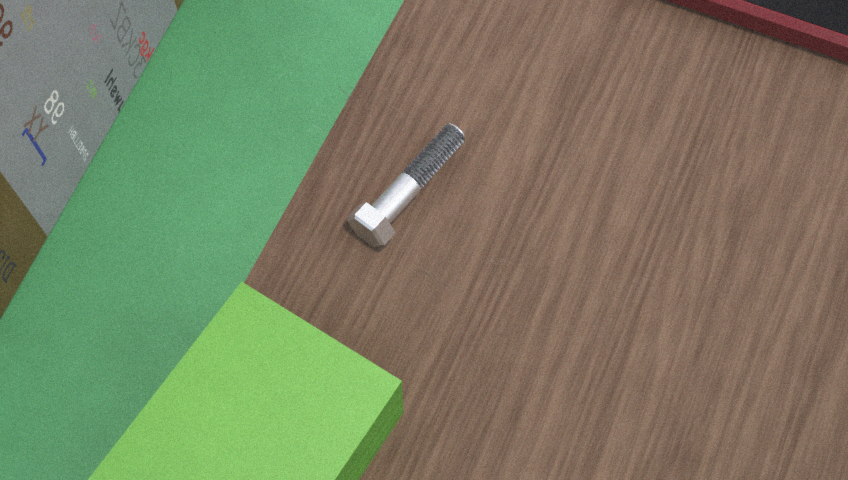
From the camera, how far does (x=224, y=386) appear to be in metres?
0.203

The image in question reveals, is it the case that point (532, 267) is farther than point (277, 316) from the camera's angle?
Yes

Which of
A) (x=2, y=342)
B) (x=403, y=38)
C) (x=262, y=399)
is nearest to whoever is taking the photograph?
(x=262, y=399)

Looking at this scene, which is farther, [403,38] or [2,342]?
[403,38]

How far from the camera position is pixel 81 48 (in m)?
0.227

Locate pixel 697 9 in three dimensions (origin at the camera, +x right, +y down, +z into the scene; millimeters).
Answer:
(67, -56, 264)

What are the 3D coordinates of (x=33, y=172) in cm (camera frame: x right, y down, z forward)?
(-8.1, -1.4, 22.5)

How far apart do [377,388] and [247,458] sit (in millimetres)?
27

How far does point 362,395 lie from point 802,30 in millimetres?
139

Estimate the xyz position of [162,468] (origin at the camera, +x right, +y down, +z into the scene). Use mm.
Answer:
(-48, 42, 196)

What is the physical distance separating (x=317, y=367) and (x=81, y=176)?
0.081 metres

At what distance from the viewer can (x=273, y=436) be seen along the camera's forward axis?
19.9cm

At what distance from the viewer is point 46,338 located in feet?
0.755

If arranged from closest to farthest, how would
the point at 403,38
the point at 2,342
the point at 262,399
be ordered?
the point at 262,399 < the point at 2,342 < the point at 403,38

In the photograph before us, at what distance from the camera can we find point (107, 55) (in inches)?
9.42

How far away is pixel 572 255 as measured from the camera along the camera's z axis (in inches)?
9.38

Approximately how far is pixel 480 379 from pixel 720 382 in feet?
0.165

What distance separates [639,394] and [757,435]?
0.025m

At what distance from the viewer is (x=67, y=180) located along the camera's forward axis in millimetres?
240

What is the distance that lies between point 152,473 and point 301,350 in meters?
0.035

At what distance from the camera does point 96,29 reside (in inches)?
9.09

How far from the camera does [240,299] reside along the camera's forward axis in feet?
0.691

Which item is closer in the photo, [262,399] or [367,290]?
[262,399]
